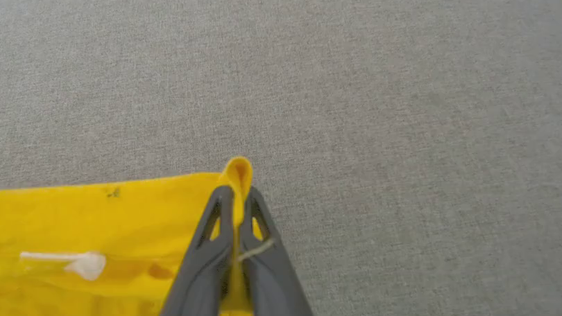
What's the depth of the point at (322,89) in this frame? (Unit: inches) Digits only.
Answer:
8.4
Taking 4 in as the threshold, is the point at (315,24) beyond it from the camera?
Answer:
yes
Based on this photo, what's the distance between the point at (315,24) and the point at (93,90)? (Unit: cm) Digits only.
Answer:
15.3
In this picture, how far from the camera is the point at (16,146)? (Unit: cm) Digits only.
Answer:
19.0
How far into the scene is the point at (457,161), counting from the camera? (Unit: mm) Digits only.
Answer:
193
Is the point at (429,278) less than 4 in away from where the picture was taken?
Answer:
no
